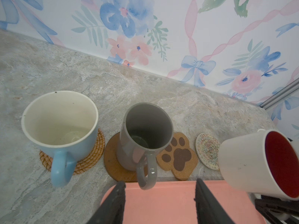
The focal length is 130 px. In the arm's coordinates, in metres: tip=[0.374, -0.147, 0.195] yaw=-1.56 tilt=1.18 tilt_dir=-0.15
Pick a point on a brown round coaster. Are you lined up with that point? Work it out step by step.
Brown round coaster: at (113, 164)
Spot straight below the gripper: (121, 209)
Offset right in the picture ≈ -0.027 m
Offset up in the picture ≈ 0.067 m
Picture right, in the arm's axes = (cos(yaw), sin(yaw)) = (cos(-1.56), sin(-1.56)) = (0.011, -1.000)
Picture up, in the arm's axes = (-sin(yaw), cos(yaw)) = (1.000, 0.011)
Move = offset right × picture right + offset up × picture up = -0.027 × (0.011, -1.000) + 0.067 × (1.000, 0.011) = (0.067, 0.028) m
Target = tip + move = (0.374, -0.147) + (0.067, 0.028) = (0.441, -0.119) m
Distance to move = √(0.067² + 0.028²) = 0.073 m
Lined up (within 0.02 m)? 0.073 ≥ 0.02, so no
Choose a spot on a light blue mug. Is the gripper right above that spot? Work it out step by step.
Light blue mug: at (59, 124)
Spot straight below the gripper: (121, 209)
Offset right in the picture ≈ -0.130 m
Offset up in the picture ≈ 0.107 m
Picture right, in the arm's axes = (cos(yaw), sin(yaw)) = (cos(-1.56), sin(-1.56)) = (0.011, -1.000)
Picture up, in the arm's axes = (-sin(yaw), cos(yaw)) = (1.000, 0.011)
Move = offset right × picture right + offset up × picture up = -0.130 × (0.011, -1.000) + 0.107 × (1.000, 0.011) = (0.106, 0.131) m
Target = tip + move = (0.374, -0.147) + (0.106, 0.131) = (0.480, -0.016) m
Distance to move = √(0.106² + 0.131²) = 0.169 m
Lined up (within 0.02 m)? 0.169 ≥ 0.02, so no
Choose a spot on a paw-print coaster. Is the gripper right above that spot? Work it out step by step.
Paw-print coaster: at (177, 155)
Spot straight below the gripper: (121, 209)
Offset right in the picture ≈ 0.121 m
Offset up in the picture ≈ 0.107 m
Picture right, in the arm's axes = (cos(yaw), sin(yaw)) = (cos(-1.56), sin(-1.56)) = (0.011, -1.000)
Picture up, in the arm's axes = (-sin(yaw), cos(yaw)) = (1.000, 0.011)
Move = offset right × picture right + offset up × picture up = 0.121 × (0.011, -1.000) + 0.107 × (1.000, 0.011) = (0.108, -0.120) m
Target = tip + move = (0.374, -0.147) + (0.108, -0.120) = (0.482, -0.267) m
Distance to move = √(0.108² + (-0.120)²) = 0.161 m
Lined up (within 0.02 m)? 0.161 ≥ 0.02, so no
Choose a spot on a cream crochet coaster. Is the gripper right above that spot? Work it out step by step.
Cream crochet coaster: at (207, 149)
Spot straight below the gripper: (121, 209)
Offset right in the picture ≈ 0.223 m
Offset up in the picture ≈ 0.136 m
Picture right, in the arm's axes = (cos(yaw), sin(yaw)) = (cos(-1.56), sin(-1.56)) = (0.011, -1.000)
Picture up, in the arm's axes = (-sin(yaw), cos(yaw)) = (1.000, 0.011)
Move = offset right × picture right + offset up × picture up = 0.223 × (0.011, -1.000) + 0.136 × (1.000, 0.011) = (0.138, -0.222) m
Target = tip + move = (0.374, -0.147) + (0.138, -0.222) = (0.512, -0.369) m
Distance to move = √(0.138² + (-0.222)²) = 0.261 m
Lined up (within 0.02 m)? 0.261 ≥ 0.02, so no
